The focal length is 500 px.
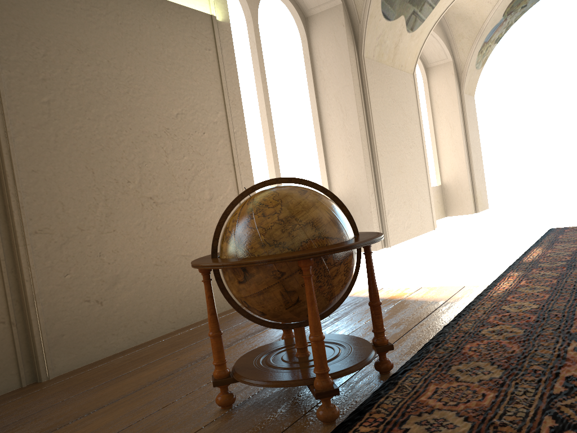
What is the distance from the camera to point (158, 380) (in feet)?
13.3

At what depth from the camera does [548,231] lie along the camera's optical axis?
948 centimetres

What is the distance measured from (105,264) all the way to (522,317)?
3984 mm

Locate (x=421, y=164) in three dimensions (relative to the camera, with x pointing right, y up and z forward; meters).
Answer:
(3.51, 1.64, 13.16)

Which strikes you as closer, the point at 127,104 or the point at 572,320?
the point at 572,320

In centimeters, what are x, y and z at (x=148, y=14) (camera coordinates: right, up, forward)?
(-166, 251, 594)

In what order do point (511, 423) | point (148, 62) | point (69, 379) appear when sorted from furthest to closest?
point (148, 62) > point (69, 379) > point (511, 423)

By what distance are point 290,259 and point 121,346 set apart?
10.6 feet

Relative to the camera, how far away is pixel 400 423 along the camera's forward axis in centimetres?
264

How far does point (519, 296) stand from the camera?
4950mm

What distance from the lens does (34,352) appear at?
4.50 meters

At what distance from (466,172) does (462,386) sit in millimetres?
15190

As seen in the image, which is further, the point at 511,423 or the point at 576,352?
the point at 576,352

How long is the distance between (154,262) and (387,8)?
27.2 feet

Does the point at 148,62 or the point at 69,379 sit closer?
the point at 69,379

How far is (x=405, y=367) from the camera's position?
11.3 feet

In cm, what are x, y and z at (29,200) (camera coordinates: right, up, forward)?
(-236, 23, 456)

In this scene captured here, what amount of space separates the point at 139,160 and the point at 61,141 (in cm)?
93

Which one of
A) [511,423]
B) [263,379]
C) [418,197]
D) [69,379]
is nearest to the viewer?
[511,423]

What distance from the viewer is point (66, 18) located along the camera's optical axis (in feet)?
16.5

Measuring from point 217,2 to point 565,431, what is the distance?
6.76 meters

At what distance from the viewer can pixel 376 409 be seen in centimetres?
286

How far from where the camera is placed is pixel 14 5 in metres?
4.62
